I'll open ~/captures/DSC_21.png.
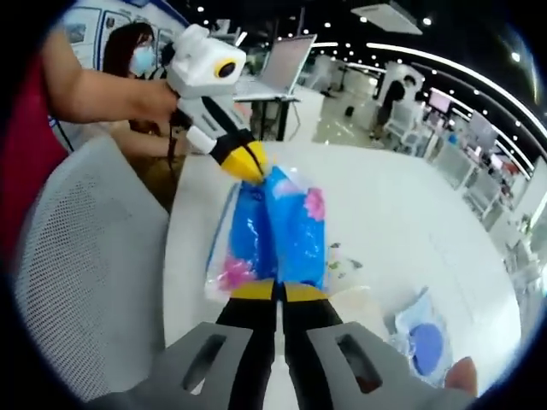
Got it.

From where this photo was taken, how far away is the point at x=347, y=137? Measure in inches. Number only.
116.2
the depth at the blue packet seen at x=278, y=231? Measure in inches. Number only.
5.8
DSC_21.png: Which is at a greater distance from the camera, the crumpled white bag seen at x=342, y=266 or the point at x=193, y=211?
point at x=193, y=211
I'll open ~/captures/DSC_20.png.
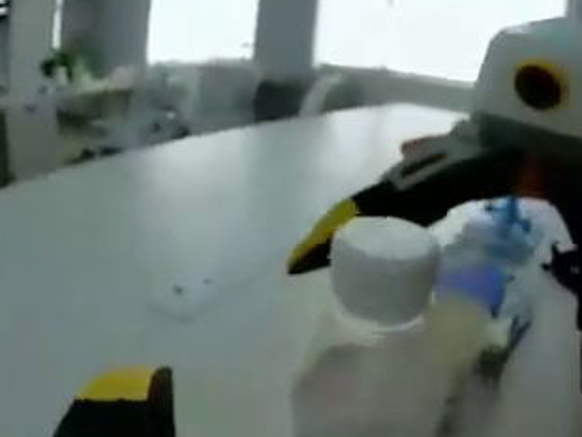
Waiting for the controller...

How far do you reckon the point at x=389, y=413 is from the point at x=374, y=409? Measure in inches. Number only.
0.2
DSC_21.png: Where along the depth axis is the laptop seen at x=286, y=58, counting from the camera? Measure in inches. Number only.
20.8
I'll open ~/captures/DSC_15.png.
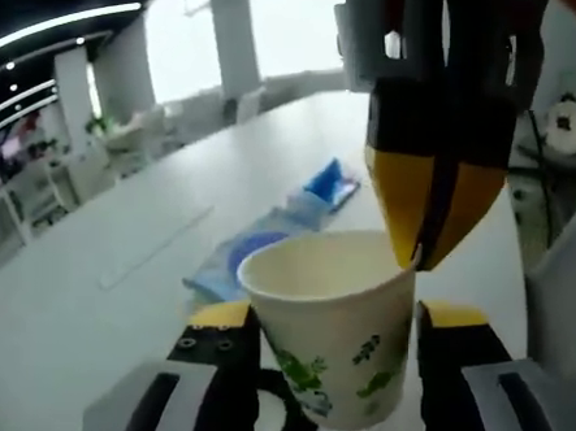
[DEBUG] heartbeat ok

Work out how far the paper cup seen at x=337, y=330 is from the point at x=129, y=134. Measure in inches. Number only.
134.0
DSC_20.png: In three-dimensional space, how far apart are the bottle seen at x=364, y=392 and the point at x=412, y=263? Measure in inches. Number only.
1.7
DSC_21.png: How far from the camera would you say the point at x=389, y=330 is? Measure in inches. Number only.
7.2
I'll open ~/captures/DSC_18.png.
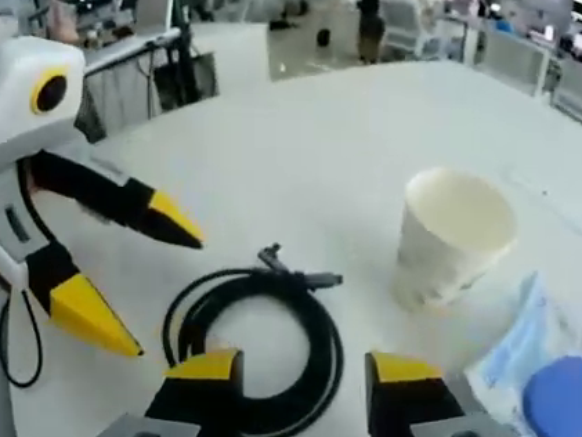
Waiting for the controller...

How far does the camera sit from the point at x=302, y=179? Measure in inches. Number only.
11.8
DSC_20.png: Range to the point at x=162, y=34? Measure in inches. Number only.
155.9
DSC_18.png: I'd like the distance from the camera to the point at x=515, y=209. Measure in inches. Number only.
9.9
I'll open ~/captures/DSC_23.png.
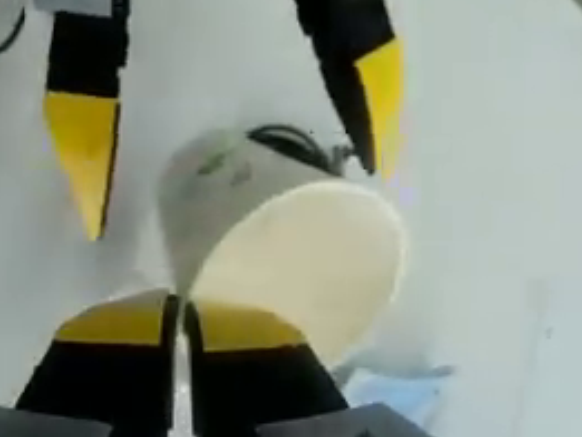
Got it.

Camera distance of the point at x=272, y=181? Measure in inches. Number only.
5.1
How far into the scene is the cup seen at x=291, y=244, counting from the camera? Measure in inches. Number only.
5.1
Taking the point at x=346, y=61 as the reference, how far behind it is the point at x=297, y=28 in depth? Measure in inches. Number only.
7.9
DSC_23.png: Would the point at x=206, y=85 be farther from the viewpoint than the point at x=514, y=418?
Nope
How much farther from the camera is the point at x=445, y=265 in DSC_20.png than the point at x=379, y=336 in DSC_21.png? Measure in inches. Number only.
9.3
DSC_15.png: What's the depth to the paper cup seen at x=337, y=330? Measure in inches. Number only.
3.0
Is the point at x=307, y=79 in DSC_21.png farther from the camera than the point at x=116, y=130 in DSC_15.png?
Yep
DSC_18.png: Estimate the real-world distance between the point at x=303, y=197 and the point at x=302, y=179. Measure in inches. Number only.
1.2
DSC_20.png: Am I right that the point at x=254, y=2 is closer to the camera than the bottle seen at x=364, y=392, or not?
Nope
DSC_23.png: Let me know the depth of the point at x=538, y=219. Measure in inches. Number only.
18.7
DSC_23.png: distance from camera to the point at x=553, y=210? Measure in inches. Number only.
19.5
